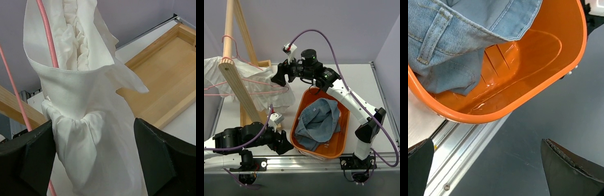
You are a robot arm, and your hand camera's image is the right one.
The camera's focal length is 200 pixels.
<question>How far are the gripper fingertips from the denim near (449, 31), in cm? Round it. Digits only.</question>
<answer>12</answer>
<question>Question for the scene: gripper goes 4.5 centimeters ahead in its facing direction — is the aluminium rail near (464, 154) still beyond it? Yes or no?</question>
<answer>Yes</answer>
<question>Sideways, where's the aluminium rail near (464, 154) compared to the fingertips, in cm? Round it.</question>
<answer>left by 5</answer>
